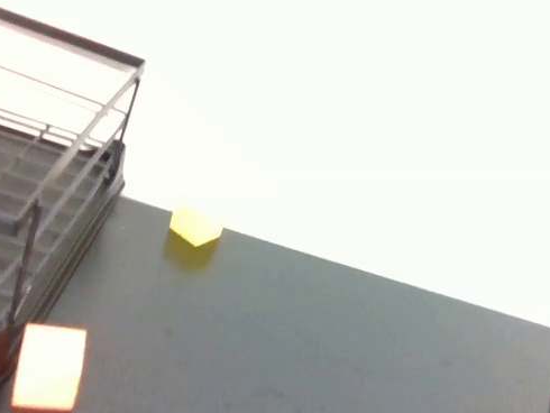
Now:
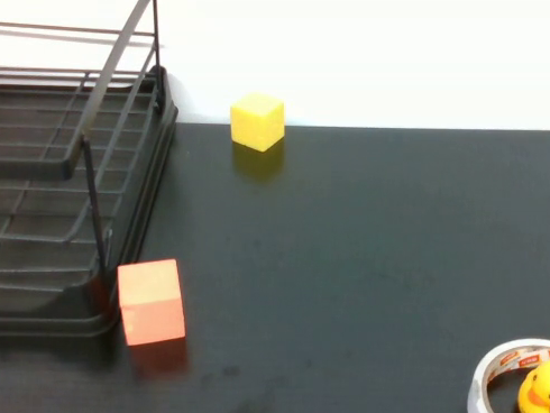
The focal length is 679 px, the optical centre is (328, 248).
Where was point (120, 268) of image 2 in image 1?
[29, 326]
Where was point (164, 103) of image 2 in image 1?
[115, 175]
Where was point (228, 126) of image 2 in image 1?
[170, 213]
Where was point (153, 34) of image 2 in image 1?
[126, 113]
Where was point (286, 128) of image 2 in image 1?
[224, 230]
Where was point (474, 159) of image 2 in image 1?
[384, 305]
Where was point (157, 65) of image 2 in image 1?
[120, 140]
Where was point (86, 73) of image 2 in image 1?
[48, 126]
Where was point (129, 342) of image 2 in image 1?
[14, 402]
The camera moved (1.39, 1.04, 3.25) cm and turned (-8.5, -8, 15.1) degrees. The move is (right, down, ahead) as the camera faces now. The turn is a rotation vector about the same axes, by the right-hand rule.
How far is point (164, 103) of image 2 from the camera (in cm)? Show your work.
Match in image 1: (115, 175)
Lens distortion: small
Corrected for the turn = (115, 175) rotated by (8.5, 8, -15.1) degrees = (187, 122)
Shift in x = 187 - 164 = 23 px
Pixels from centre = 187 - 328 = -141 px
Depth = (focal length * move right - pixels from centre * move ahead) / shift = (679 * 1.39 - (-141) * 3.25) / 23 = (943.81 - (-458.25)) / 23 = 1402.06 / 23 = 61.0 cm
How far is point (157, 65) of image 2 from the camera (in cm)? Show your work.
Match in image 1: (120, 140)
Lens distortion: small
Corrected for the turn = (120, 140) rotated by (8.5, 8, -15.1) degrees = (181, 86)
Shift in x = 181 - 157 = 24 px
Pixels from centre = 181 - 328 = -147 px
Depth = (focal length * move right - pixels from centre * move ahead) / shift = (679 * 1.39 - (-147) * 3.25) / 24 = (943.81 - (-477.75)) / 24 = 1421.56 / 24 = 59.2 cm
